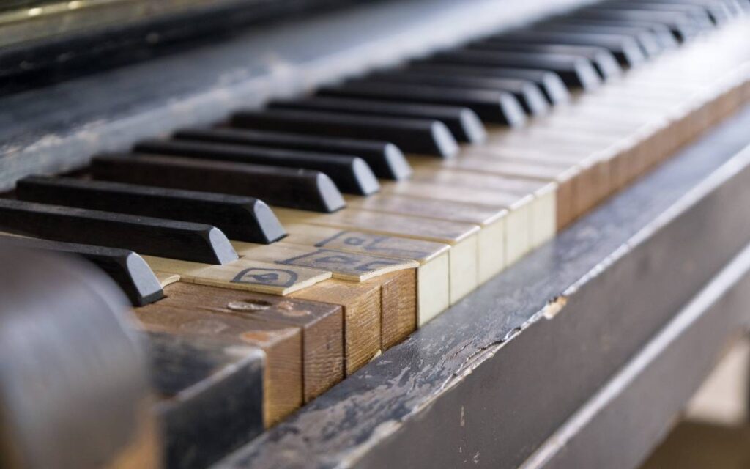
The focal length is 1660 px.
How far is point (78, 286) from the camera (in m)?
0.341
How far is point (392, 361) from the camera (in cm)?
44.5
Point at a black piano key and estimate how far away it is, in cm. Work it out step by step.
Location: (160, 204)
Opposite edges: (18, 184), (279, 222)
Size in the image = √((279 − 18)² + (222 − 184)²) = 264 px
Actual size ≈ 8.0 cm
Distance = focal length × actual size ÷ size in the image = 1660 × 8.0 ÷ 264 = 50.3 cm
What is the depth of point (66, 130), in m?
0.565
